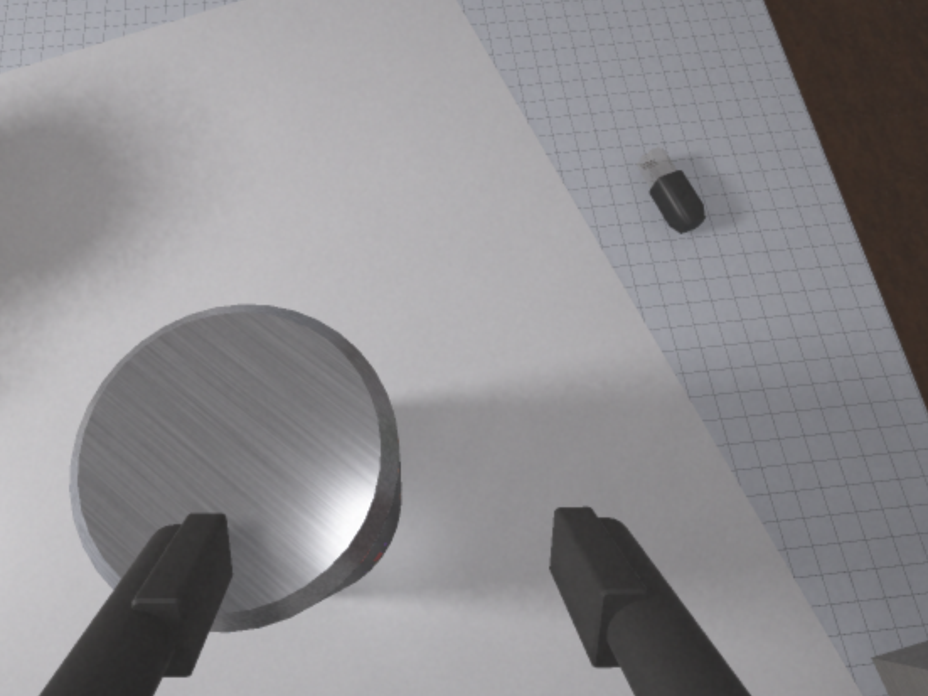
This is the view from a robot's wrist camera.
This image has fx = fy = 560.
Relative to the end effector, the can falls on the left.
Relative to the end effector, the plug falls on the right.
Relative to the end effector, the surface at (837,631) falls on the right.
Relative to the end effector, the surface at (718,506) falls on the right.
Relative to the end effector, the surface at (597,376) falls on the right.
